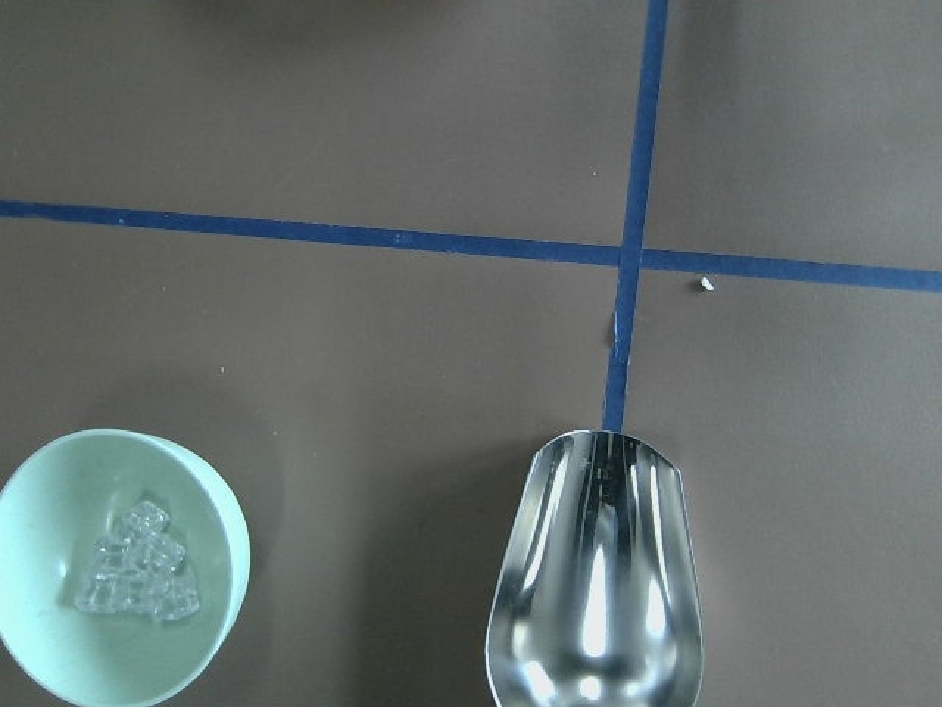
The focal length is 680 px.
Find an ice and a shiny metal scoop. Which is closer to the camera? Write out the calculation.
Ice: pixel (139, 573), depth ≈ 37.2 cm
Shiny metal scoop: pixel (593, 625), depth ≈ 31.9 cm
Depths: 31.9 < 37.2
Closer: shiny metal scoop
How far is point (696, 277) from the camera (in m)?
0.34
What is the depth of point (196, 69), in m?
0.39
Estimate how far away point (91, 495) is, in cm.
37.5
